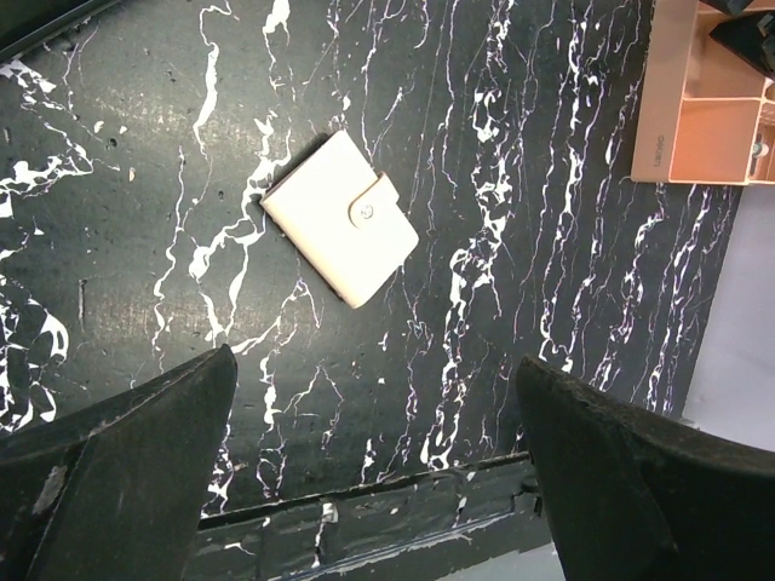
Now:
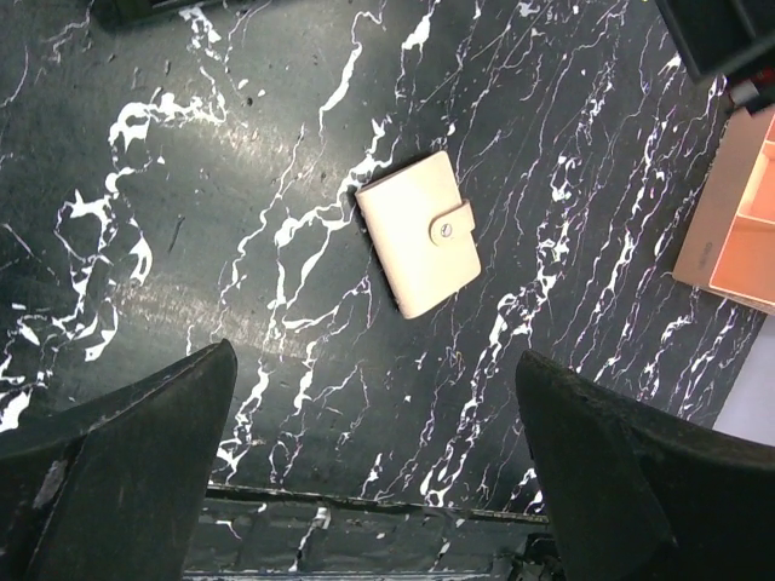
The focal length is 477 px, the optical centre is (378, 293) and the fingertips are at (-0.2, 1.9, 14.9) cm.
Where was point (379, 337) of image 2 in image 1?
[333, 333]
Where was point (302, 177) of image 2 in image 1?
[198, 202]
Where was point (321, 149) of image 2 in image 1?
[209, 168]
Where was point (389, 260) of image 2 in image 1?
[317, 258]
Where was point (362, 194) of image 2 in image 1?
[268, 200]
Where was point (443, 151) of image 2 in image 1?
[343, 130]
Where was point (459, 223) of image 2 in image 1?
[380, 199]
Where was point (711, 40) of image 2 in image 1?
out of view
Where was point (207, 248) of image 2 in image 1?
[122, 303]
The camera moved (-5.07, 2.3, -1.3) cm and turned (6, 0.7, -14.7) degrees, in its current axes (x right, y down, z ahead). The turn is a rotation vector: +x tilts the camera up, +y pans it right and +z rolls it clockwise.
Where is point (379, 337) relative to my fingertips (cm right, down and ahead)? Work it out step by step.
Match in image 1: (333, 333)
Lens distortion: small
Without the rotation = (333, 333) rotated by (-6, -0.7, 14.7) degrees = (311, 370)
Parallax in x = 311 − 379 = -68 px
Pixels from centre = 311 − 378 = -67 px
Depth = (focal length × move right − pixels from centre × move ahead) ÷ parallax = (477 × (-5.07) − (-67) × (-1.3)) ÷ (-68) = (-2418.39 − 87.1) ÷ (-68) = -2505.49 ÷ (-68) = 36.8 cm
Right of the camera = (x − centre x) × depth ÷ focal length = (379 − 378) × 36.8 ÷ 477 = 0.1 cm
Down from the camera = (y − centre y) × depth ÷ focal length = (337 − 293) × 36.8 ÷ 477 = 3.4 cm
From the fingertips = (right, down, depth) − fingertips = (0.1, 3.4, 36.8) − (-0.2, 1.9, 14.9) = (0.3, 1.5, 21.9) cm
Would the fingertips close on that exact spot? no
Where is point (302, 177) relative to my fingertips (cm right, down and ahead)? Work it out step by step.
Match in image 1: (198, 202)
Lens distortion: small
Without the rotation = (198, 202) rotated by (-6, -0.7, 14.7) degrees = (217, 210)
Parallax in x = 217 − 302 = -85 px
Pixels from centre = 217 − 378 = -161 px
Depth = (focal length × move right − pixels from centre × move ahead) ÷ parallax = (477 × (-5.07) − (-161) × (-1.3)) ÷ (-85) = (-2418.39 − 209.3) ÷ (-85) = -2627.69 ÷ (-85) = 30.9 cm
Right of the camera = (x − centre x) × depth ÷ focal length = (302 − 378) × 30.9 ÷ 477 = -4.9 cm
Down from the camera = (y − centre y) × depth ÷ focal length = (177 − 293) × 30.9 ÷ 477 = -7.5 cm
From the fingertips = (right, down, depth) − fingertips = (-4.9, -7.5, 30.9) − (-0.2, 1.9, 14.9) = (-4.7, -9.4, 16.0) cm
Would the fingertips close on that exact spot? no
